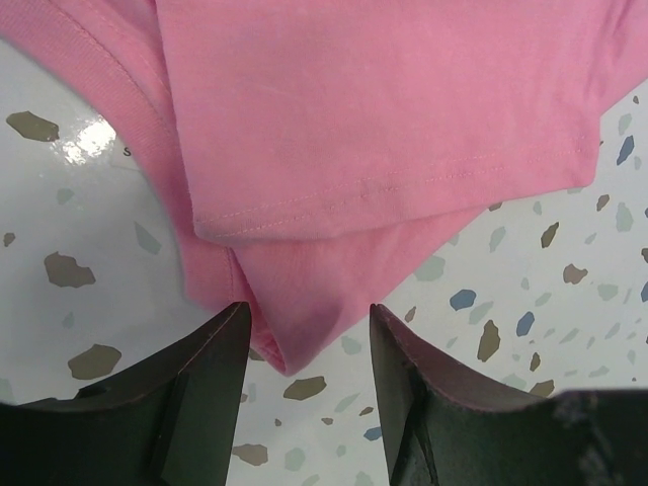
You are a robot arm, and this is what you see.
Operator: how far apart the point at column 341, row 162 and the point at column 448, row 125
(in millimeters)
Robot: 53 mm.
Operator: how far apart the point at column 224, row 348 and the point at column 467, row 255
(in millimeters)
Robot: 134 mm.
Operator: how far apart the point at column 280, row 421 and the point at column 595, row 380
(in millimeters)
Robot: 219 mm.
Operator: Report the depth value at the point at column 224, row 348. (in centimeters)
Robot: 10.9 cm.
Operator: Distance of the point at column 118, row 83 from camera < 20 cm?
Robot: Yes.
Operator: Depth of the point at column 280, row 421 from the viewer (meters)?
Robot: 0.193 m.
